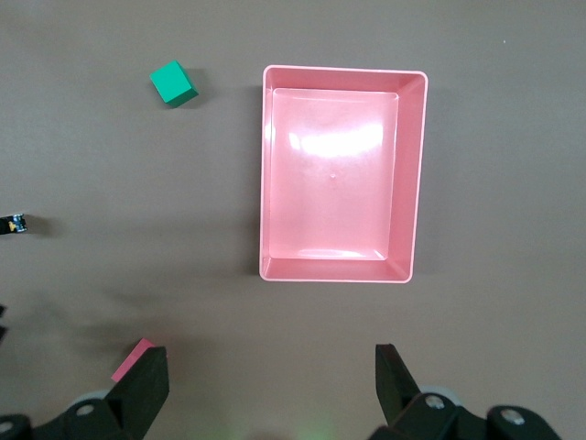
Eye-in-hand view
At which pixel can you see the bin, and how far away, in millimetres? (265, 174), 577 mm
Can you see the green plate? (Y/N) N
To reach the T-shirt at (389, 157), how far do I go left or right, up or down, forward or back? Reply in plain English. I'd need a view that shows the T-shirt, and this one doesn't.
